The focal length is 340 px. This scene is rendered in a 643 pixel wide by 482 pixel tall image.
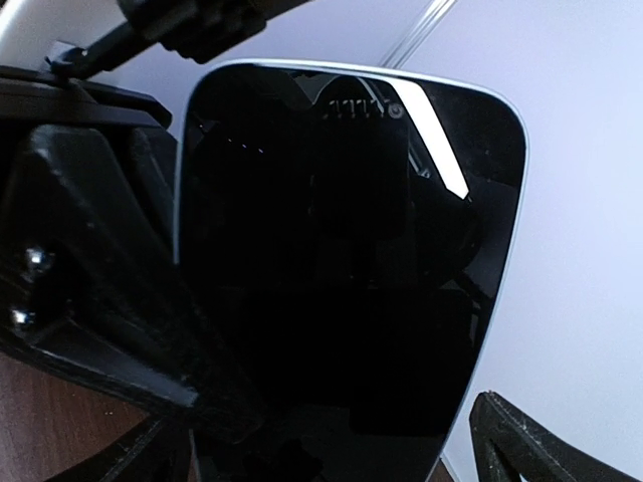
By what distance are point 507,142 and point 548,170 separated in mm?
544

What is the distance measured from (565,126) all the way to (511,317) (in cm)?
34.3

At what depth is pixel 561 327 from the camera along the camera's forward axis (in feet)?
1.502

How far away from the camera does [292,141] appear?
65mm

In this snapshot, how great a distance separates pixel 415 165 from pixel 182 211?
0.161 feet

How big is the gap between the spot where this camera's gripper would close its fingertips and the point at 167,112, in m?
0.123

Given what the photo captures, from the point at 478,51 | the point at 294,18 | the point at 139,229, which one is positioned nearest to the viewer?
the point at 139,229

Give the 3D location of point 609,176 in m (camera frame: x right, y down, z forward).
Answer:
(0.452, -0.100, 0.408)

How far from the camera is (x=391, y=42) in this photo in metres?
0.642

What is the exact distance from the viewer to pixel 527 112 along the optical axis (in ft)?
1.648

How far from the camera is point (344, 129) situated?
64 mm

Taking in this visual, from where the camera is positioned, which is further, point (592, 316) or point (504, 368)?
point (504, 368)

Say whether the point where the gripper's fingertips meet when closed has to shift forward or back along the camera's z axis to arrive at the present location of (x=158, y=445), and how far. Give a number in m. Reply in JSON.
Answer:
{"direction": "back", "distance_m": 0.019}

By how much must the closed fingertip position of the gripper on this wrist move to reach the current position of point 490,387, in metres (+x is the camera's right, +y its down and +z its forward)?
(0.297, 0.215, 0.439)

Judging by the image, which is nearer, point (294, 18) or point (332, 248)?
point (332, 248)

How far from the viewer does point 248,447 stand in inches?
3.42

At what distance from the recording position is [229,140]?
0.065 metres

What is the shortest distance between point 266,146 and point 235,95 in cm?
1.2

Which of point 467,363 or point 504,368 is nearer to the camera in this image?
point 467,363

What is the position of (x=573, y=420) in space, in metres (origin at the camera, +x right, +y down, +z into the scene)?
(0.422, 0.310, 0.419)

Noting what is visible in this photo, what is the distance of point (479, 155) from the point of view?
0.212 ft

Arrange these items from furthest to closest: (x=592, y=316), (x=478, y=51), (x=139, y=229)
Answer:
(x=478, y=51), (x=592, y=316), (x=139, y=229)

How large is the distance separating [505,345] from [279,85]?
603 mm

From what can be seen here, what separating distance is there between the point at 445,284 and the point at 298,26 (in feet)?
1.939

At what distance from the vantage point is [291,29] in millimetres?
515

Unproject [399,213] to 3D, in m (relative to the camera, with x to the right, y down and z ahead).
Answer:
(0.015, -0.005, 0.069)

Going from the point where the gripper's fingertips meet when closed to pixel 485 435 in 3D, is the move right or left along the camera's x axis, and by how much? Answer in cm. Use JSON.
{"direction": "right", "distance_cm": 4.6}
